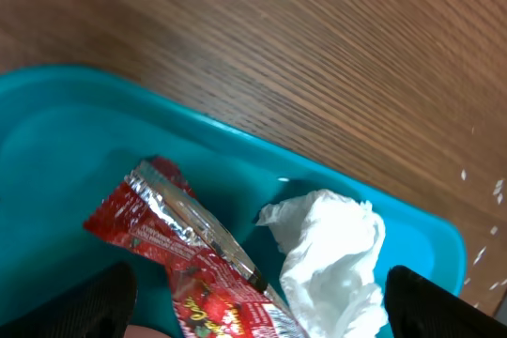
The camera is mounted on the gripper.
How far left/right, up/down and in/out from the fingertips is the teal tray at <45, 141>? 3.6 inches to the left, 1.0 inches up, 2.0 inches forward.
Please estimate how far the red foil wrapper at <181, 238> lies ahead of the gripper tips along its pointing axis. 0.9 inches.
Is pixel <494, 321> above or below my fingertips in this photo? Below.
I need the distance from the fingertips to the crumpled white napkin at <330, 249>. 2.8 inches.
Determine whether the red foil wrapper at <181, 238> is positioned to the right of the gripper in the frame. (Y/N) N.
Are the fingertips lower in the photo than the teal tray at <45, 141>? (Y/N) Y.
